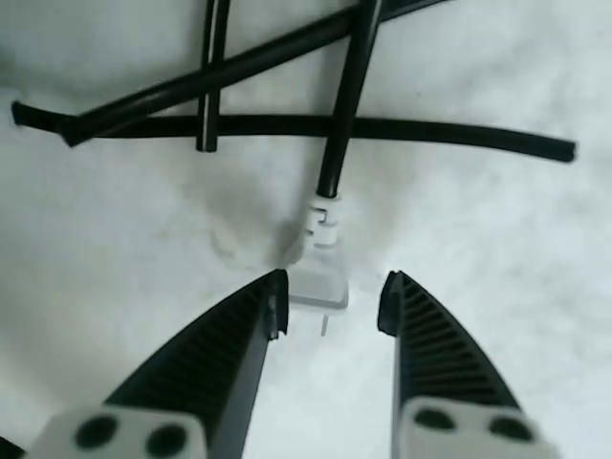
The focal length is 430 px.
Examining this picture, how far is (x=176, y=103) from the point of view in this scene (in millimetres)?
114

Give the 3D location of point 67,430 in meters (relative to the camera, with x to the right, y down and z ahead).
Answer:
(-0.038, 0.034, 0.071)

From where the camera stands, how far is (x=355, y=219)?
0.130 m

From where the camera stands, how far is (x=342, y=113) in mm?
112

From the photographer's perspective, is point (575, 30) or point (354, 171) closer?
point (575, 30)

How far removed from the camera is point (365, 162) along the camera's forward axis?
0.393 ft

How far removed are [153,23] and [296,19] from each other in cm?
3.5

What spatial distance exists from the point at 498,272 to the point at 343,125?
6.7cm

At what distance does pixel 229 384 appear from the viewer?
0.289ft

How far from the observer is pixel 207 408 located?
0.082 metres

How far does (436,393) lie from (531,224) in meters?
0.065

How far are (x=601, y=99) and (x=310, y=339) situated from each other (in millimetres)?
114

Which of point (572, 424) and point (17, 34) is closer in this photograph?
point (17, 34)

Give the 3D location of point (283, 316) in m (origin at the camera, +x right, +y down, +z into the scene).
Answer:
(-0.005, 0.027, 0.127)

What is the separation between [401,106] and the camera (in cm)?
11.0

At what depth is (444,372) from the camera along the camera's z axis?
0.089 meters

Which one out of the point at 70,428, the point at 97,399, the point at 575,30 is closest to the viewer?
the point at 70,428

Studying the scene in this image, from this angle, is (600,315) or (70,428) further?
(600,315)

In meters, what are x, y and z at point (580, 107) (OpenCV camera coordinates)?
(0.067, -0.028, 0.105)

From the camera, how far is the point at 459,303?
0.143 metres

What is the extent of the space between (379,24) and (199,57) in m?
0.045

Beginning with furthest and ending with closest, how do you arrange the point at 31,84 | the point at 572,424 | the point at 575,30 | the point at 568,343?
the point at 572,424 → the point at 568,343 → the point at 31,84 → the point at 575,30

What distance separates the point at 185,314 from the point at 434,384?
3.97 inches
